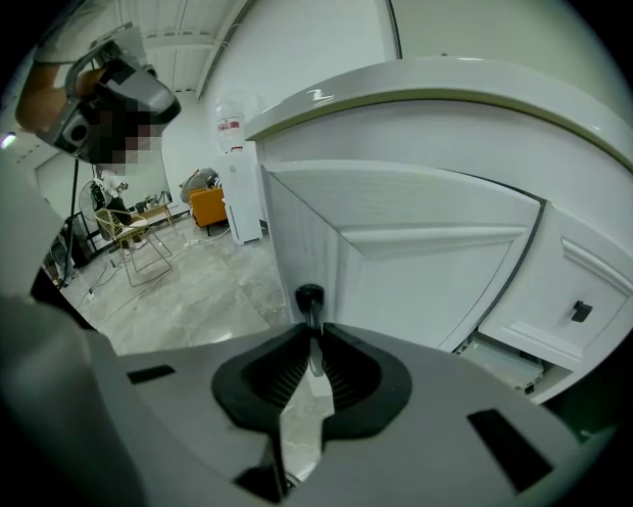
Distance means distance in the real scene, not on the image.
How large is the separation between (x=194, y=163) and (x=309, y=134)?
4202mm

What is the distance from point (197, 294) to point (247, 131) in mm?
1021

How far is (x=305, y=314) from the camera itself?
4.23 inches

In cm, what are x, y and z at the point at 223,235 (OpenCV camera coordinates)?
(-113.6, -21.5, 170.9)

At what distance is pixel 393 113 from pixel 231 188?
4.681 ft

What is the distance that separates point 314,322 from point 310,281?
0.096 feet

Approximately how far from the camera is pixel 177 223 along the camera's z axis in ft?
8.346

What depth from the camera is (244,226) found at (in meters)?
1.419

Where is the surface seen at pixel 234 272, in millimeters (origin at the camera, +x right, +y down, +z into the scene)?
(-622, 144, 1087)

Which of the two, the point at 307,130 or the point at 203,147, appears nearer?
the point at 307,130

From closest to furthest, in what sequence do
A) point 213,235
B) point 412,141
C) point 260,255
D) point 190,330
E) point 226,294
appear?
point 412,141, point 190,330, point 226,294, point 260,255, point 213,235

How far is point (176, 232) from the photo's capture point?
205.8cm

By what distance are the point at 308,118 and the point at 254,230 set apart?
1389 millimetres

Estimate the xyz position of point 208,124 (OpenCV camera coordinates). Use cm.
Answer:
(-242.1, -288.4, 240.8)

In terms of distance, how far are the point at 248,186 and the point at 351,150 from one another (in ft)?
4.393

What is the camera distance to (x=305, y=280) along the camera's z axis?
0.108 meters

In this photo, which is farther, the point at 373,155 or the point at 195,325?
the point at 195,325

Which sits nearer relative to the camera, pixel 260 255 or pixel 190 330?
pixel 190 330

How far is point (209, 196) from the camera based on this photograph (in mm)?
1575

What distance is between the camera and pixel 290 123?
269 millimetres

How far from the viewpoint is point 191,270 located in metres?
1.122

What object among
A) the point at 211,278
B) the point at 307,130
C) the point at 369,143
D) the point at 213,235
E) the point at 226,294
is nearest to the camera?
the point at 369,143

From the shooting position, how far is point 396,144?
0.580 ft
